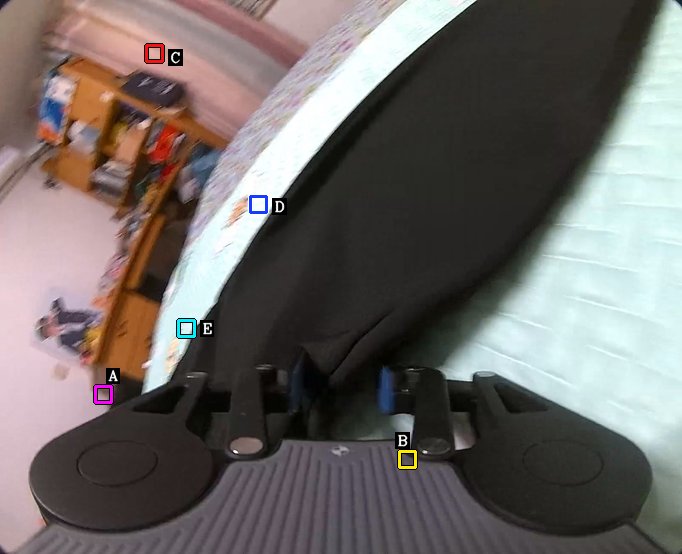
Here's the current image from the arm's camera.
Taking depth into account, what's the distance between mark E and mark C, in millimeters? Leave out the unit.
2097

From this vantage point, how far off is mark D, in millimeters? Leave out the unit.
513

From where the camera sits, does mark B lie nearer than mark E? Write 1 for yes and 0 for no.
1

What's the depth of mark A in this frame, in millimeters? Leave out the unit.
1367

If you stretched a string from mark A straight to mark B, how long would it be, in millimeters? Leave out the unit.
2003

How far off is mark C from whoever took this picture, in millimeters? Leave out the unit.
1460

